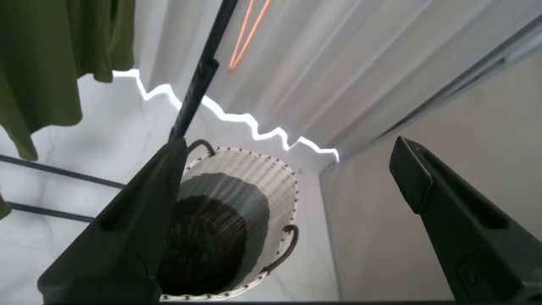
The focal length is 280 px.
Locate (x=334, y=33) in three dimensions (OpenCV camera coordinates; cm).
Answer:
(25.4, -46.9, 108.3)

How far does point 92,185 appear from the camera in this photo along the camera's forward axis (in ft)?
3.16

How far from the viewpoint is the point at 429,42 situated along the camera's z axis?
110.3 centimetres

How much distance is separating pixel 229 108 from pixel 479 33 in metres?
1.13

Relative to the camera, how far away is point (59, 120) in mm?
602

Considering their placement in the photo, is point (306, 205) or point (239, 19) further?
point (306, 205)

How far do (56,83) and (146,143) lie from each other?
636 mm

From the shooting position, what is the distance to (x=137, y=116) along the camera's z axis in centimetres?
121.1

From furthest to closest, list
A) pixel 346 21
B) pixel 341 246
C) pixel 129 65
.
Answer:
pixel 341 246 → pixel 346 21 → pixel 129 65

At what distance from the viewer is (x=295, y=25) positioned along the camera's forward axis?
107.6cm

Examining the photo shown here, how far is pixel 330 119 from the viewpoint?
4.861 ft

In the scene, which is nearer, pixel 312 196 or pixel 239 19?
pixel 239 19

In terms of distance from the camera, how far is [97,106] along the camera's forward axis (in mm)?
1128

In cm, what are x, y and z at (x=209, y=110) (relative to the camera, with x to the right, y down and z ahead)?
(-32.0, -21.9, 144.3)

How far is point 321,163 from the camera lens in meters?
1.71

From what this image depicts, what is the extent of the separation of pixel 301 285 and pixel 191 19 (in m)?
1.18

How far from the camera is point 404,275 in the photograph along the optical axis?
1.02m

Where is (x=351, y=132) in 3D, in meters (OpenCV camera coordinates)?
(0.456, -0.112, 1.564)

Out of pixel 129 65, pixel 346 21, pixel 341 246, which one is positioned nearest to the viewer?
pixel 129 65

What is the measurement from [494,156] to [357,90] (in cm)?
60.6

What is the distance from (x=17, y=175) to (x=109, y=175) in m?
0.26

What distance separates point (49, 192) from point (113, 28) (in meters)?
0.61
